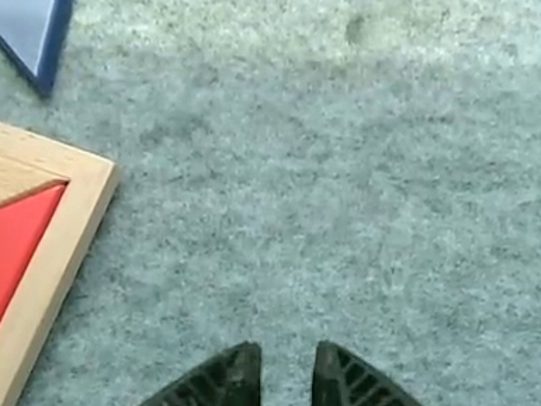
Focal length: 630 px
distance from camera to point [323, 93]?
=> about 0.198 m
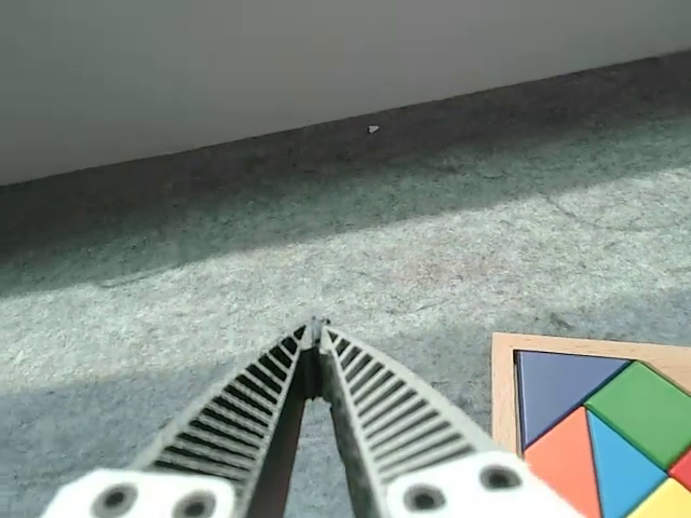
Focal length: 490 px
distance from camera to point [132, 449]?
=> about 0.231 m
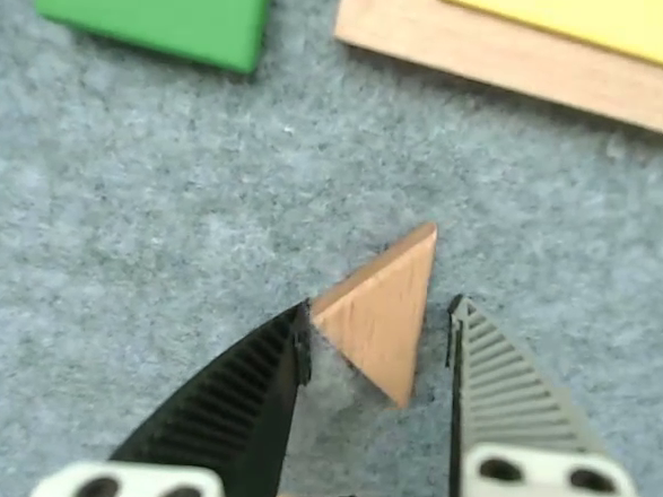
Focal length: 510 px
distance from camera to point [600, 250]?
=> about 0.109 m
